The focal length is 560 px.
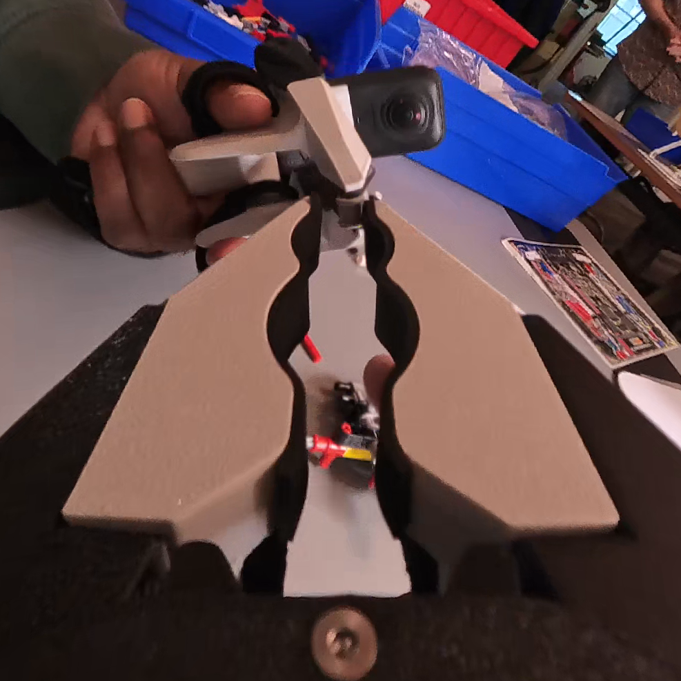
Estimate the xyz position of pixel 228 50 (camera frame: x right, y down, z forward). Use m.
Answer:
(-0.095, -0.250, 0.438)

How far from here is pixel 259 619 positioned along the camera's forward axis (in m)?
0.056

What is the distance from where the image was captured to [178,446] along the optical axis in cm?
7.5

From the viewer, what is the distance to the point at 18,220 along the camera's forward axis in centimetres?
26.2

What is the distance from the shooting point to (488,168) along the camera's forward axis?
0.600m

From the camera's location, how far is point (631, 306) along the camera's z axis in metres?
0.651

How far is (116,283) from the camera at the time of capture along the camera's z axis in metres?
0.270

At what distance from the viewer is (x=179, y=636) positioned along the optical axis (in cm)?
5.5

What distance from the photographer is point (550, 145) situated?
576mm

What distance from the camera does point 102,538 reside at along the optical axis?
0.066 m
